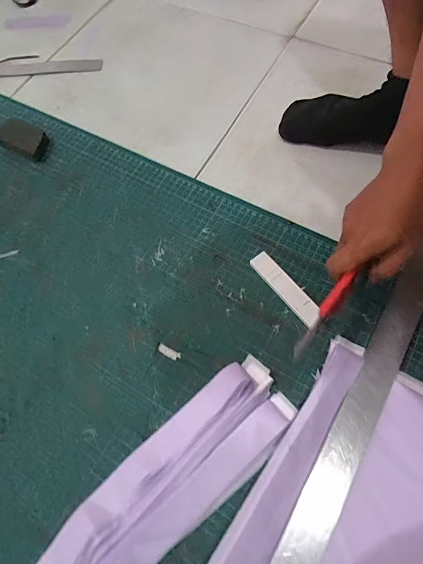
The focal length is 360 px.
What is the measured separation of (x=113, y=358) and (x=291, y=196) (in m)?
0.328

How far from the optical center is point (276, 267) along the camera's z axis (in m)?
0.468

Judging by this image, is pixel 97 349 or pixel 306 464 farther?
pixel 97 349

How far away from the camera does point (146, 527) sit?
36.7cm

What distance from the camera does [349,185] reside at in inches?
19.32

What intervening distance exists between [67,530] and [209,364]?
0.214m

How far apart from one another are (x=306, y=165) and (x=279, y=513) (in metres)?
0.442

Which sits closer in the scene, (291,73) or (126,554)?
(126,554)

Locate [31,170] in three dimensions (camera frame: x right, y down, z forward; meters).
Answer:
(-0.284, -0.176, 0.553)

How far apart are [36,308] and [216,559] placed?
348 mm

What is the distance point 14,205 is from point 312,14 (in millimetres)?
647

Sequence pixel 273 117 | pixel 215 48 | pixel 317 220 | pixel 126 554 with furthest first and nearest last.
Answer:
pixel 215 48 > pixel 273 117 > pixel 317 220 > pixel 126 554

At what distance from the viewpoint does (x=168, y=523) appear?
14.49 inches

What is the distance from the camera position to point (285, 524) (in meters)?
0.358

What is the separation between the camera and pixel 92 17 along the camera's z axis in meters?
0.713

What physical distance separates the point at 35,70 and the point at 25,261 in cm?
39.5

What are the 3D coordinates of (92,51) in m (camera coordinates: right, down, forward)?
(-0.223, -0.433, 0.643)

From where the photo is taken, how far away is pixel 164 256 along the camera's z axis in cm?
48.6

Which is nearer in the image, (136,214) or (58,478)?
(58,478)

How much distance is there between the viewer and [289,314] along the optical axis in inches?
17.52

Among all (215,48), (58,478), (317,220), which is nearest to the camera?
(58,478)

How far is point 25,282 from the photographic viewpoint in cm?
48.6

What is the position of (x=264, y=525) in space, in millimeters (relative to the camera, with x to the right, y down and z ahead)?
(51, 233, 358)
